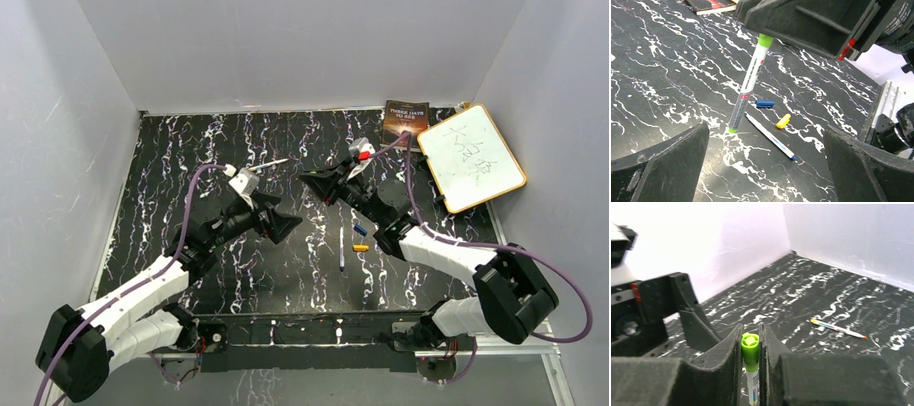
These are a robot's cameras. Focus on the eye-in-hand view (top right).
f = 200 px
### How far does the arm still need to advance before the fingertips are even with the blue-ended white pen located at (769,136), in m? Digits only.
0.119

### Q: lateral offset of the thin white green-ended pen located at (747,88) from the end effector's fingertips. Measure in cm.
left: 1.5

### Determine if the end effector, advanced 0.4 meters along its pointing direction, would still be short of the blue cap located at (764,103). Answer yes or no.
No.

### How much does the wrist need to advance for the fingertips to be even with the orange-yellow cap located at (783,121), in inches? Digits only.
6.2

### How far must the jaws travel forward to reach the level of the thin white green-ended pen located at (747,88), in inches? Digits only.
1.6

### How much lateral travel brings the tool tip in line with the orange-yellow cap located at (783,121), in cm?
right: 3.5

